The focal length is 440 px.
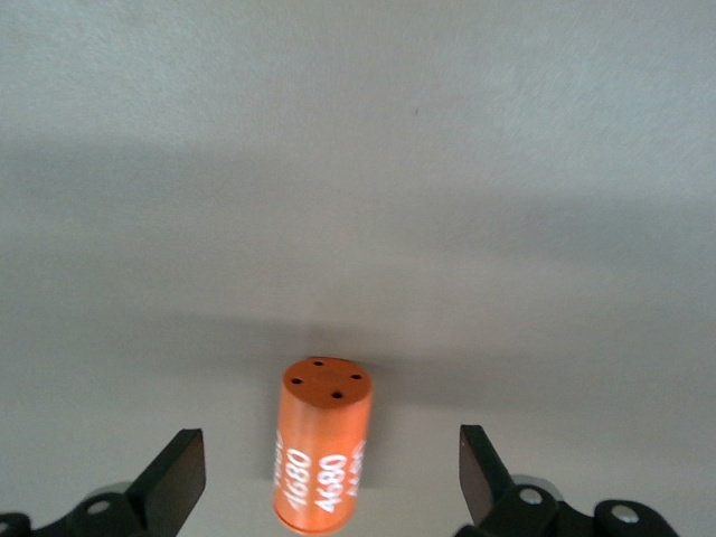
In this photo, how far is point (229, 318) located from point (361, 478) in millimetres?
126

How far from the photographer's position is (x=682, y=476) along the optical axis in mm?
261

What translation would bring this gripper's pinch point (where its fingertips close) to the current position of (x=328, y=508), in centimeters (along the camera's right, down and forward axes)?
(-0.6, 5.6, 5.2)

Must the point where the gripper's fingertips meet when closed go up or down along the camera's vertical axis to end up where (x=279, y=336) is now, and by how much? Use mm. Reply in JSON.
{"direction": "up", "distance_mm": 29}

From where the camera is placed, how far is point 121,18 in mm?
183

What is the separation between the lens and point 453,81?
0.192 m

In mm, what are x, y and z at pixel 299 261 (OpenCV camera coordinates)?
(-31, -6, 218)

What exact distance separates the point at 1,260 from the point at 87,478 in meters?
0.137

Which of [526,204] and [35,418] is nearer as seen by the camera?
[526,204]

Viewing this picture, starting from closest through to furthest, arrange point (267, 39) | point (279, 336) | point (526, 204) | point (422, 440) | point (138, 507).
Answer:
point (138, 507), point (267, 39), point (526, 204), point (279, 336), point (422, 440)

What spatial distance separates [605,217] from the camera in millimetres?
212

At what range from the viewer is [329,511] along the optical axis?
8.56 inches

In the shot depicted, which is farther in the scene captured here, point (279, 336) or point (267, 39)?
point (279, 336)

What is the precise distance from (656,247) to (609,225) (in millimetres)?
29

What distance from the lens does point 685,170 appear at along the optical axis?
0.674ft

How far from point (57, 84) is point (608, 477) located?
35.9 cm

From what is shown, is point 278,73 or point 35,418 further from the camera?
point 35,418

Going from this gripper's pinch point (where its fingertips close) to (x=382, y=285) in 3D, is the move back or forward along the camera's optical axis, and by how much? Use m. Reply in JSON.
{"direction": "forward", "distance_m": 0.058}

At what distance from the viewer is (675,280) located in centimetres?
22.2

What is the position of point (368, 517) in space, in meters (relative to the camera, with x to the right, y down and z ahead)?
(0.004, 0.153, 0.269)

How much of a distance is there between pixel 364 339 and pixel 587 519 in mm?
142

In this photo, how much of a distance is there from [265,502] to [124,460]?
0.286ft

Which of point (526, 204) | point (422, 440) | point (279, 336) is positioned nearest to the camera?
point (526, 204)

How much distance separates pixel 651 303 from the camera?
0.226 meters

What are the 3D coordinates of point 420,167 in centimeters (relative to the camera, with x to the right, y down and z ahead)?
(2.8, -5.0, 20.4)

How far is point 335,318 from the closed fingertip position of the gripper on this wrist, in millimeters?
75

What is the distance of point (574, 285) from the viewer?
0.731 ft
